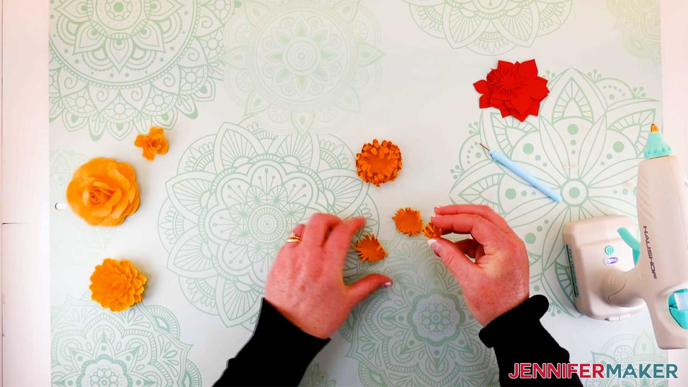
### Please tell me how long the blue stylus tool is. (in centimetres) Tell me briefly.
Estimated 12.9 cm.

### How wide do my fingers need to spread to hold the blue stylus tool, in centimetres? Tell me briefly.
Close to 1.1 cm.

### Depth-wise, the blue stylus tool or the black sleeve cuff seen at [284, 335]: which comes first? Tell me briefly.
That's the black sleeve cuff.

